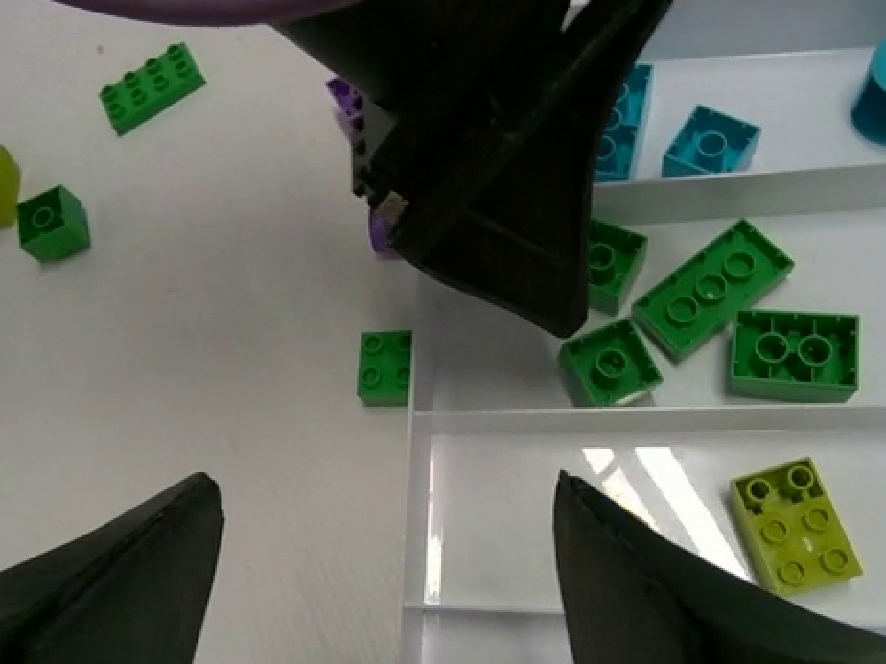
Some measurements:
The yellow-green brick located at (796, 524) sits 286 millimeters from the camera.
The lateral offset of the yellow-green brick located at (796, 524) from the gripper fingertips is 151 millimeters right.
